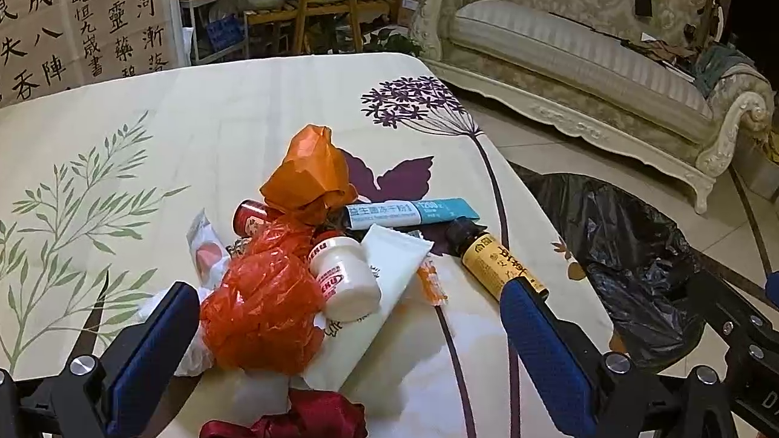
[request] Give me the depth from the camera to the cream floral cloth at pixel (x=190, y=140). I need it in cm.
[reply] 30
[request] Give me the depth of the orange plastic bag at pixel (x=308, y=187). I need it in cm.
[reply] 17
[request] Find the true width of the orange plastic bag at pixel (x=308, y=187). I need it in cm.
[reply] 4
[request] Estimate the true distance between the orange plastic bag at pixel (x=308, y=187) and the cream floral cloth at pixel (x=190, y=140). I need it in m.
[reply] 0.18
